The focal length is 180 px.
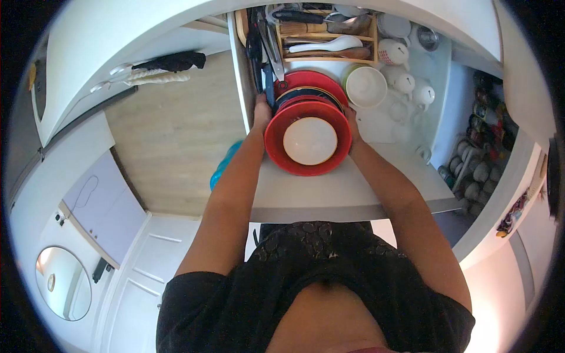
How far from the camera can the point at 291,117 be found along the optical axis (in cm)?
36.9

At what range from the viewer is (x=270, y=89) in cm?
40.2

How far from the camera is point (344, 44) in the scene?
342mm

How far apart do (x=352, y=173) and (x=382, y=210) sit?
0.398ft

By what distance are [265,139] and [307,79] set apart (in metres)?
0.191

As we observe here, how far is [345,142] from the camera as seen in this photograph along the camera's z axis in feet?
1.270

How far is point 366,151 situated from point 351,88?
242 mm

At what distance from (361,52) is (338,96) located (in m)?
0.143

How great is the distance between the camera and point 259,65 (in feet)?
1.212

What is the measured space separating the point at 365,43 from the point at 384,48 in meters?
0.051

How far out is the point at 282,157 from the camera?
423mm

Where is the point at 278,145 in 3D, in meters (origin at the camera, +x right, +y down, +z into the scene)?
(-0.014, -0.075, 0.406)

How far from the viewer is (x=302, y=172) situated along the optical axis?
1.409ft

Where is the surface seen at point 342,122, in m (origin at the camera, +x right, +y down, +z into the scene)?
(0.123, -0.119, 0.357)

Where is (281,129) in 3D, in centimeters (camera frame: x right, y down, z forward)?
(-0.6, -10.8, 38.4)

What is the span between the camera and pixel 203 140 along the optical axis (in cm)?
114.5

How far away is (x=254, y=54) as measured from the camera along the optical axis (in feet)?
1.149
